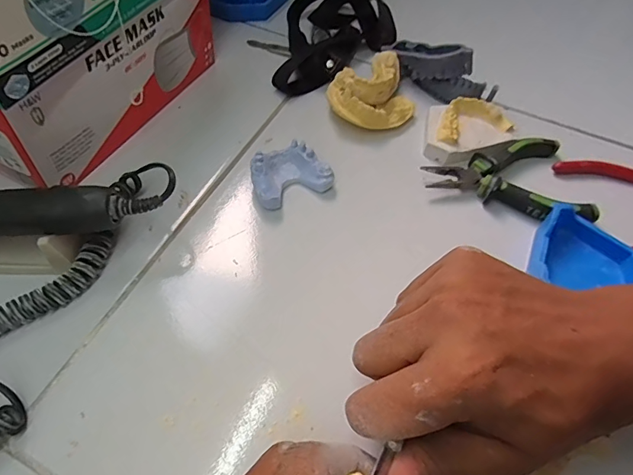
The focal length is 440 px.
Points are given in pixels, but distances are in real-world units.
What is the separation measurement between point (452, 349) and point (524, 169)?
22.7 cm

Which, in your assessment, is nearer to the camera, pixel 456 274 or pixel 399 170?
pixel 456 274

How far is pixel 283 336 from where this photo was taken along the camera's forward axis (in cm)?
29.0

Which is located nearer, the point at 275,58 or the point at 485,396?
the point at 485,396

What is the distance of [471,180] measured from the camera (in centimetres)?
33.5

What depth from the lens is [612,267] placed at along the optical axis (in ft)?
1.012

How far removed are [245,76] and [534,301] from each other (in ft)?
1.013

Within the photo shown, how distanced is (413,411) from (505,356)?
0.043 metres

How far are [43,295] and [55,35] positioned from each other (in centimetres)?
14.7

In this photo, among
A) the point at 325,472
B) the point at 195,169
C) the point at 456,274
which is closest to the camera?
the point at 325,472

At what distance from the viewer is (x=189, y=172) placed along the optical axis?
12.92 inches

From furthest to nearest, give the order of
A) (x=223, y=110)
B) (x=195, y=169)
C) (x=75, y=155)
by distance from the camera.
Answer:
(x=223, y=110), (x=195, y=169), (x=75, y=155)

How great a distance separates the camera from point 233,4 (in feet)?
1.427

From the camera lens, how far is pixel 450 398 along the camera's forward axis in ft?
0.596

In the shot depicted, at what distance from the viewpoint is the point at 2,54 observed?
0.213 m

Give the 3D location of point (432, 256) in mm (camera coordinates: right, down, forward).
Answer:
(82, 13, 323)

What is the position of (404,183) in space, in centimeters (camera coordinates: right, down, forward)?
(6.7, -4.1, 34.6)

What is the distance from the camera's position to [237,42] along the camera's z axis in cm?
42.6

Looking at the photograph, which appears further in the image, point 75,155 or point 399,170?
point 399,170

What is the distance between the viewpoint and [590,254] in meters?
0.316

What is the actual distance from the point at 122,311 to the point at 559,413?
23.1cm

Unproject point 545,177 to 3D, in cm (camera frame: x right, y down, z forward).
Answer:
(17.8, -4.7, 36.4)

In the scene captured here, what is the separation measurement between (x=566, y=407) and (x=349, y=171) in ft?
0.714
